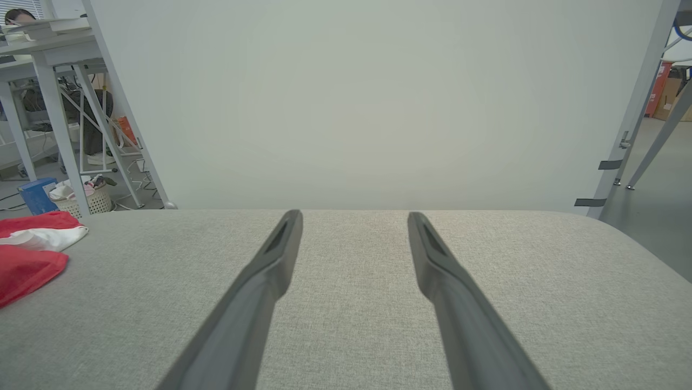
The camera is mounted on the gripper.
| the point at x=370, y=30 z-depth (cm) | 52 |
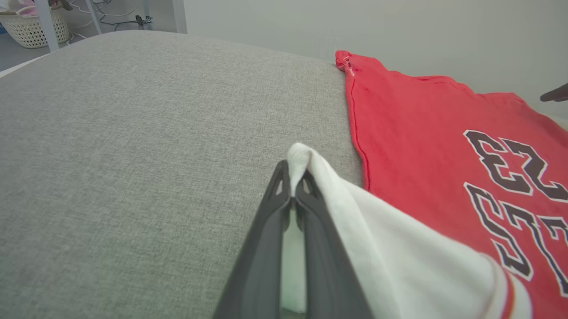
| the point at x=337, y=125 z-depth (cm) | 20 |
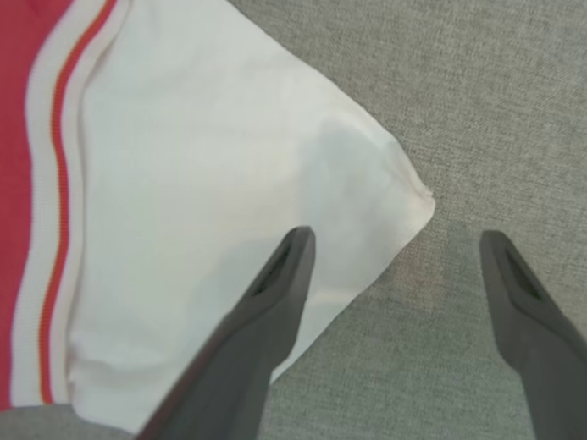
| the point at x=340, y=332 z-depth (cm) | 14 |
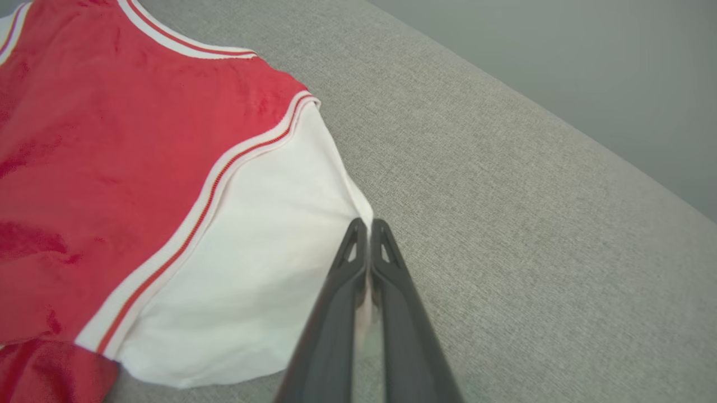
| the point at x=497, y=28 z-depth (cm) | 37 |
